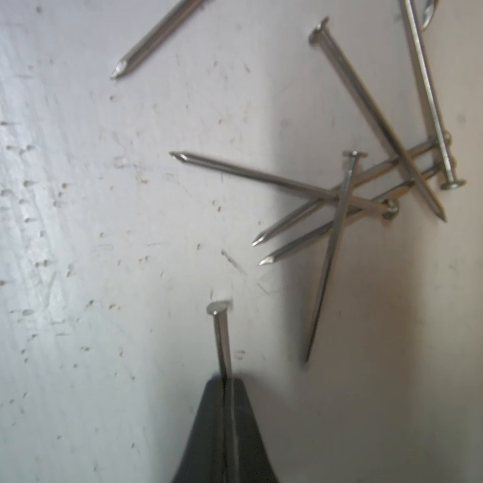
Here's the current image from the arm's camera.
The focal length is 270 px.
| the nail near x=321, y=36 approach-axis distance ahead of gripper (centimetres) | 3.3 |
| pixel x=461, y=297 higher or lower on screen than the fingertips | higher |
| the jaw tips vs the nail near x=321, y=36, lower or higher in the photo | lower |
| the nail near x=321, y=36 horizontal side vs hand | right |
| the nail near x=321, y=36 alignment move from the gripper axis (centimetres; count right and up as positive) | [2.8, 10.2] |
